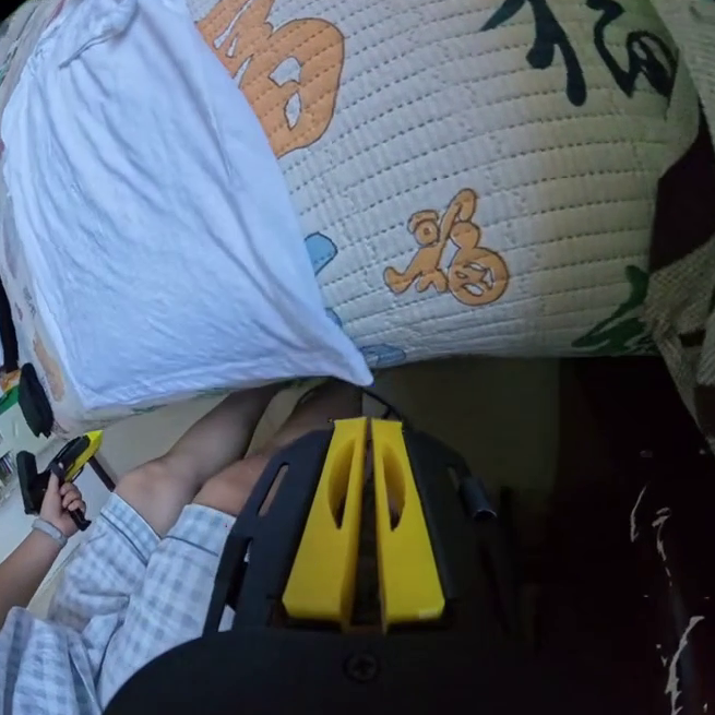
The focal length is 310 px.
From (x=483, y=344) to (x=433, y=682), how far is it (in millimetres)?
173

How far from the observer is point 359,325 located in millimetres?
192

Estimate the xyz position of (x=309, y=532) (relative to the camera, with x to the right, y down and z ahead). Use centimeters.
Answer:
(-1.2, 4.3, 6.7)

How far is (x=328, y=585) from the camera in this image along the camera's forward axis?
0.053m

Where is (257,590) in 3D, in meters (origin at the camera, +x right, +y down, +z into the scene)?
(-0.023, 0.049, 0.052)

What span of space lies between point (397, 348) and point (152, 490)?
453mm

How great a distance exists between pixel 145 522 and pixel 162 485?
74 mm

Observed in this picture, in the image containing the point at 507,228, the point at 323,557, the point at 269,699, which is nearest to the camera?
the point at 269,699

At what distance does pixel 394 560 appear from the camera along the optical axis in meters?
0.059

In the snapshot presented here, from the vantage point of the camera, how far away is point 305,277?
178 mm

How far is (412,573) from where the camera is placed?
5.6 centimetres

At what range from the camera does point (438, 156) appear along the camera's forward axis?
0.412ft

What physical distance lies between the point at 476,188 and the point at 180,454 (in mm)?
570

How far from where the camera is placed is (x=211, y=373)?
267 millimetres

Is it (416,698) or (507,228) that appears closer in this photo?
(416,698)

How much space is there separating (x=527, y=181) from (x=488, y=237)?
33 millimetres

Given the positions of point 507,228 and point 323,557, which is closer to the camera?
point 323,557

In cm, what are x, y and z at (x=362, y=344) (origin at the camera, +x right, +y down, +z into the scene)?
(0.4, -0.9, 20.4)

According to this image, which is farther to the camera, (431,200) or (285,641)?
(431,200)

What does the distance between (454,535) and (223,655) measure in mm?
59

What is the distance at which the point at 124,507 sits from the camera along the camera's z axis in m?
0.352

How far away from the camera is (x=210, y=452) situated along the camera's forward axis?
51.2 centimetres

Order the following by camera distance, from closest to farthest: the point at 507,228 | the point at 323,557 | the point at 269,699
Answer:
the point at 269,699 < the point at 323,557 < the point at 507,228
